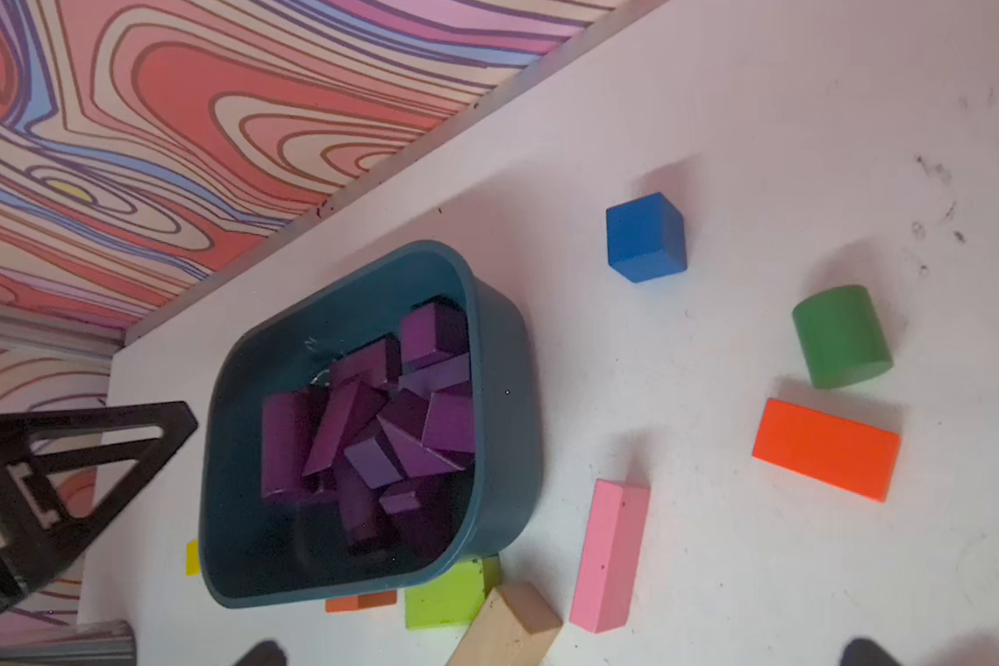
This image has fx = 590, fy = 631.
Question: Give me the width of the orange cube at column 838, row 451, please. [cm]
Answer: 2.4 centimeters

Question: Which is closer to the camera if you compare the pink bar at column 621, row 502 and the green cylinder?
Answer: the green cylinder

